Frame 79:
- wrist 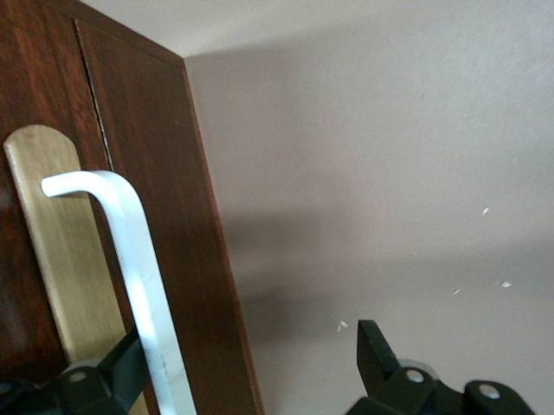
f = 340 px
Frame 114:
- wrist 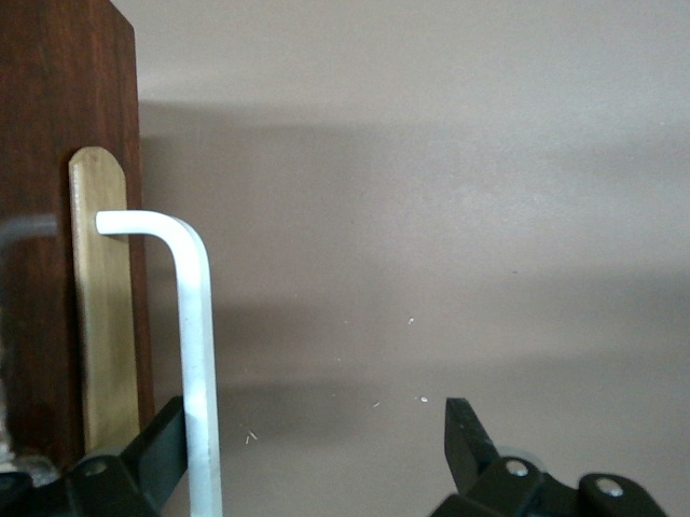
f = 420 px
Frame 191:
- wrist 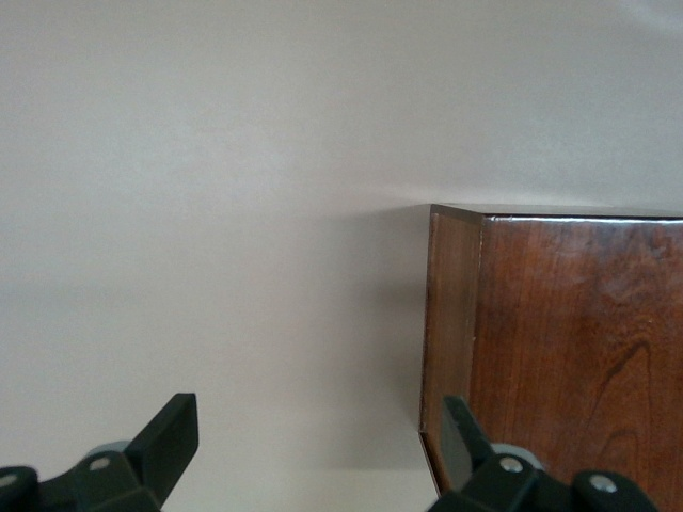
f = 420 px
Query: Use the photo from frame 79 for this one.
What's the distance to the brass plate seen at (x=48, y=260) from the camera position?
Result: ~126 millimetres
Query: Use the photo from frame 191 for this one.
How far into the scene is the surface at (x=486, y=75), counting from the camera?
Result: ~541 millimetres
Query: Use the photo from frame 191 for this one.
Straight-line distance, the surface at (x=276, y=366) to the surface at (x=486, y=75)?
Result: ~495 millimetres
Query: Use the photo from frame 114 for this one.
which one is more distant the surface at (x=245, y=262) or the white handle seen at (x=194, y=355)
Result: The surface at (x=245, y=262)
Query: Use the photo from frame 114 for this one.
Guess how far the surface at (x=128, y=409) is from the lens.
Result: ~149 millimetres
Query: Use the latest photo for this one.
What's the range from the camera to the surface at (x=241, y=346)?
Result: ~600 millimetres
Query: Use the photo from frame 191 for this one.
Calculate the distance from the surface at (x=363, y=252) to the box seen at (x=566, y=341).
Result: ~282 millimetres
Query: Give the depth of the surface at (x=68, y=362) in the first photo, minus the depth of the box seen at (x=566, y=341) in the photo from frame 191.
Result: -249 millimetres
